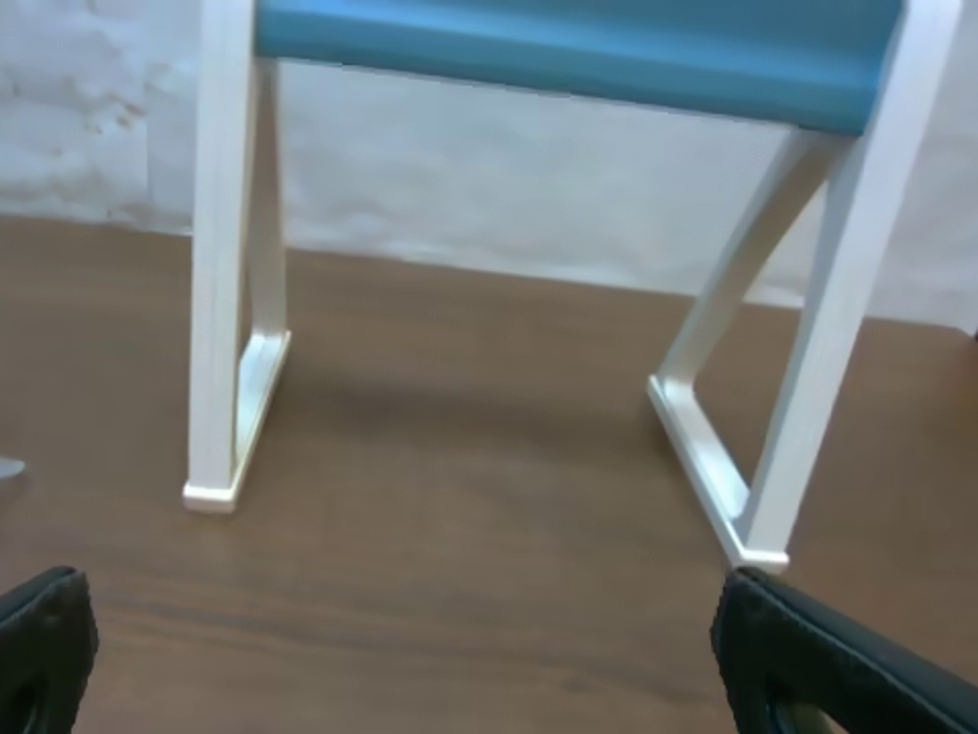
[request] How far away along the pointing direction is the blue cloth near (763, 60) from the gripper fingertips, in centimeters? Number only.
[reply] 23.3
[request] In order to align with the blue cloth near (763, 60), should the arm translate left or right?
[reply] right
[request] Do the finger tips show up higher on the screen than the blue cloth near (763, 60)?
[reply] no
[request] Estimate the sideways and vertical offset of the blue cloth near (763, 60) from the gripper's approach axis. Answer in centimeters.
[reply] right by 14.5; up by 5.7
